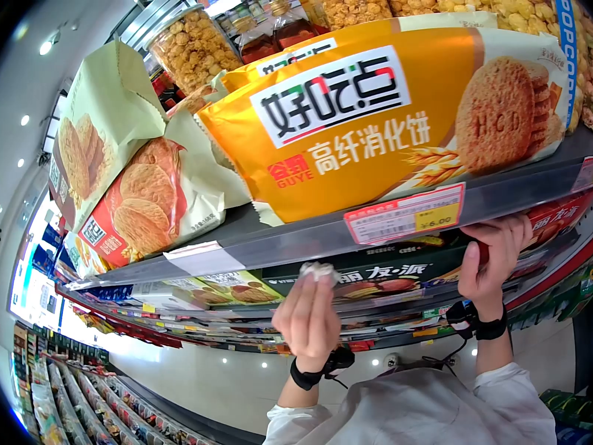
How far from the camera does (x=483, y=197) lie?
4.18 inches

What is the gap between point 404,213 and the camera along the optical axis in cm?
11.8

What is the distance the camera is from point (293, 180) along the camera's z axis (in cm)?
11.2

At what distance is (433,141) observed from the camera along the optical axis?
9.0 centimetres

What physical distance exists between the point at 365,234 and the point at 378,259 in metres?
0.09

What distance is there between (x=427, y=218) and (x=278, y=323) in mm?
167

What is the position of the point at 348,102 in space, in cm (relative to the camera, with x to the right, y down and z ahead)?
(2.0, -4.9, 8.2)

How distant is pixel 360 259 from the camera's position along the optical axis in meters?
0.21

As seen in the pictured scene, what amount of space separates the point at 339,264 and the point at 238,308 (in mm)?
231

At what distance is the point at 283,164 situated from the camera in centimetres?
10.5

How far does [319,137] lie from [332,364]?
32.7 centimetres

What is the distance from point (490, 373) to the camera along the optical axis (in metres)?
0.19

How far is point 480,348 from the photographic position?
0.22 metres

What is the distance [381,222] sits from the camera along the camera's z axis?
126 mm

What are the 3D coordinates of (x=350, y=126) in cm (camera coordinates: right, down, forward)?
(2.2, -4.1, 9.0)

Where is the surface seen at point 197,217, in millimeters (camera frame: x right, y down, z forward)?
(-82, -4, 177)
